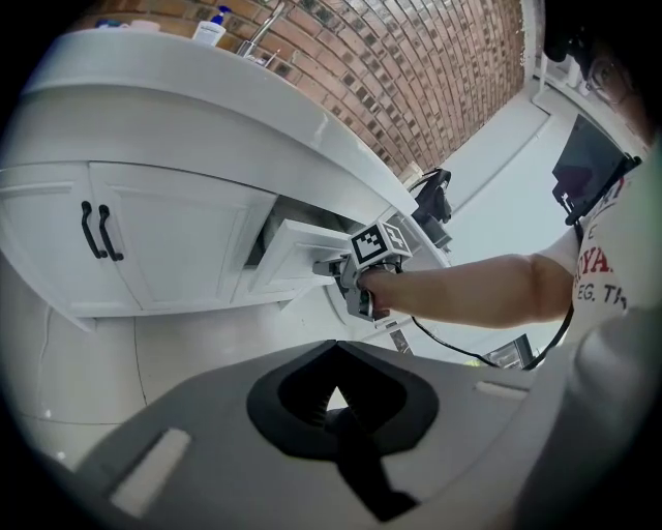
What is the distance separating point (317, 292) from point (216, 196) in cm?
89.3

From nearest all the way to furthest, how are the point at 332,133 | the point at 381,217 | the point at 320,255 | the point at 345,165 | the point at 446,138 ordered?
the point at 332,133 < the point at 345,165 < the point at 320,255 < the point at 381,217 < the point at 446,138

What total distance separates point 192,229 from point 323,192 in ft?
0.833

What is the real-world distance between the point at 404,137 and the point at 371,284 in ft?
4.154

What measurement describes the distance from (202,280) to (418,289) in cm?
46.6

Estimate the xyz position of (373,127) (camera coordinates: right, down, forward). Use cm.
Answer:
(25.9, -84.2, 79.1)

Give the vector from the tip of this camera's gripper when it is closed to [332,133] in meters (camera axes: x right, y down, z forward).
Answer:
(-0.008, -0.231, 0.070)

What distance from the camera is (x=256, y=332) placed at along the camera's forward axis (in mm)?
631

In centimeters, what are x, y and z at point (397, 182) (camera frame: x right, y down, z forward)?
(15.8, -19.2, 34.1)

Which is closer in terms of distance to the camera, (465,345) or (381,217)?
(381,217)

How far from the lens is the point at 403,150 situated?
1.031 metres

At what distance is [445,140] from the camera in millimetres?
1056

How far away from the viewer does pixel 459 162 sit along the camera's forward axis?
1192 mm

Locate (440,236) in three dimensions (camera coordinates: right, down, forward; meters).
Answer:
(0.640, -0.147, 0.820)

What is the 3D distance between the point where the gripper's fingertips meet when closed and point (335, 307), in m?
0.996

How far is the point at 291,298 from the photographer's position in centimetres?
72.8

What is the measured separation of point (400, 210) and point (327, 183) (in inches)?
11.46

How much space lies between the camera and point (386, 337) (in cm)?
126.4

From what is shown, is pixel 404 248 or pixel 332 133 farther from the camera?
pixel 404 248

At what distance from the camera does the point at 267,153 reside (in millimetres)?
188

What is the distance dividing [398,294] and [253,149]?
299 millimetres

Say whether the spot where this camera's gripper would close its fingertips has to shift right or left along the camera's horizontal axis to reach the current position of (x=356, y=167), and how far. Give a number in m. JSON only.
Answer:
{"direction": "right", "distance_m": 0.034}

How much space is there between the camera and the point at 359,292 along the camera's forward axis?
0.261 meters

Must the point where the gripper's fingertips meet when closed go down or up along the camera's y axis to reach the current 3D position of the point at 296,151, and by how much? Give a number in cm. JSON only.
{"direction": "up", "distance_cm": 22.0}

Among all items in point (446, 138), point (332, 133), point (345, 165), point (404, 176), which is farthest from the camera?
point (446, 138)

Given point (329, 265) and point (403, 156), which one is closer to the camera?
point (329, 265)

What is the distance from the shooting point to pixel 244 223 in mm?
269
